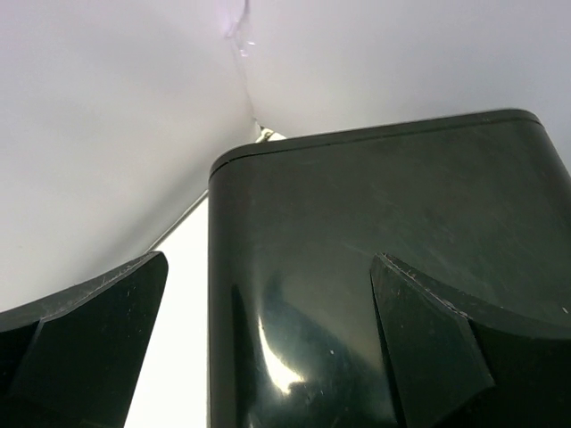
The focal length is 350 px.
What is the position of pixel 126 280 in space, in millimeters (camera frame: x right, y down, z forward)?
(-50, 20, 111)

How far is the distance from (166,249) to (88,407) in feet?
0.988

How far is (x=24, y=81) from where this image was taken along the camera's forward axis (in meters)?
0.236

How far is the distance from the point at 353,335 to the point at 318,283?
0.085 ft

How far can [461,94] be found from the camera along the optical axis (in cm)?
23.1

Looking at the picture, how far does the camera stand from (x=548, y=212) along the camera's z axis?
0.154 m

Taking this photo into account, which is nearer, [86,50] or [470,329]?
[470,329]

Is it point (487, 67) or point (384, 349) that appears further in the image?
point (487, 67)

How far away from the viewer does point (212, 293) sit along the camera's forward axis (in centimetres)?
16.3

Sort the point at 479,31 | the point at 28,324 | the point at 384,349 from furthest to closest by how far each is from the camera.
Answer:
1. the point at 479,31
2. the point at 384,349
3. the point at 28,324

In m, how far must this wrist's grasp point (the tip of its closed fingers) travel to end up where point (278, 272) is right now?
0.011

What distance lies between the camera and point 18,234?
29.3 cm

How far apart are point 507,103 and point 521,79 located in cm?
1.8

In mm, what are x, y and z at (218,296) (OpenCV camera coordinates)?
(-29, 35, 160)

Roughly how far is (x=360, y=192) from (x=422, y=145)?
4.2cm

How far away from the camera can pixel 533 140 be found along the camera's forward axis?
170mm

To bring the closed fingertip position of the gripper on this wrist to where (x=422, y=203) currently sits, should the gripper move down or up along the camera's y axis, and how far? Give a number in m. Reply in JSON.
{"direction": "up", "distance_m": 0.024}

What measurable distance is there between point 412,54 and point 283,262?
175 millimetres

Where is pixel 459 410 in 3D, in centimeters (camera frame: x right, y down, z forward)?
(4.0, 4.3, 7.8)

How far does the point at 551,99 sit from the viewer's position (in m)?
0.193

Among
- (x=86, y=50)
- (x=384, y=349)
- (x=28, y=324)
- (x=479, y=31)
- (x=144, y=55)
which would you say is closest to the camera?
(x=28, y=324)

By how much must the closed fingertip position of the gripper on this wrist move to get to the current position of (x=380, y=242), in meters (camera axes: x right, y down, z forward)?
(0.050, -0.006, 0.008)

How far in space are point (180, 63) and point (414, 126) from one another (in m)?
0.236

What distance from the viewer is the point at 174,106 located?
1.135ft

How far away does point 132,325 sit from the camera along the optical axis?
116mm

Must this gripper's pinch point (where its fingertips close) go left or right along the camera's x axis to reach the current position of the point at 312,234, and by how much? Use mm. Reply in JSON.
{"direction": "right", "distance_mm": 20}

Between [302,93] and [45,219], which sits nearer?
[45,219]
